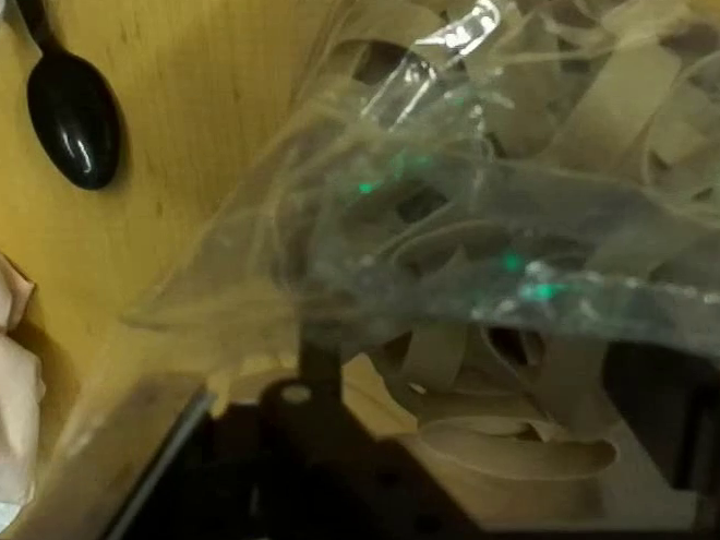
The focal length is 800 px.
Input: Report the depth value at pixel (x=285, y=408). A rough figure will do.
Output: 11 cm.
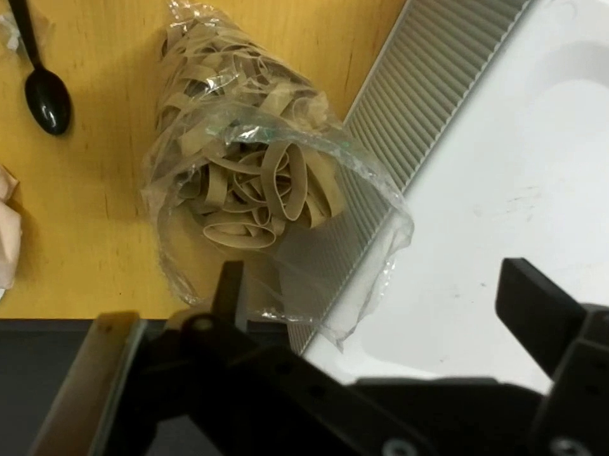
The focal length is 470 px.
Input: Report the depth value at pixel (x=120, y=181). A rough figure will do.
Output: 47 cm.
